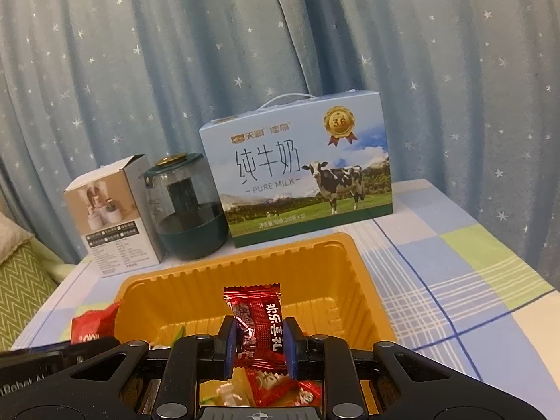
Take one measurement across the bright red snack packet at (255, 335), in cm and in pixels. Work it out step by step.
Physical size: about 4.3 cm
Endpoints: (251, 286), (258, 369)
Size in pixels = sqrt((258 - 251)^2 + (369 - 286)^2) = 83 px
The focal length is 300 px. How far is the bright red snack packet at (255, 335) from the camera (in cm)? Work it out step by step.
Depth = focal length * physical size / size in pixels = 300 * 4.3 / 83 = 15.5 cm
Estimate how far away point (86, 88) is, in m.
0.727
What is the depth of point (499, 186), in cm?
54.4
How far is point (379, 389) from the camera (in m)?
0.078
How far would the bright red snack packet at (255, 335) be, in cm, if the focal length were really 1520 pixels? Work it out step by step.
Depth = focal length * physical size / size in pixels = 1520 * 4.3 / 83 = 78.7 cm
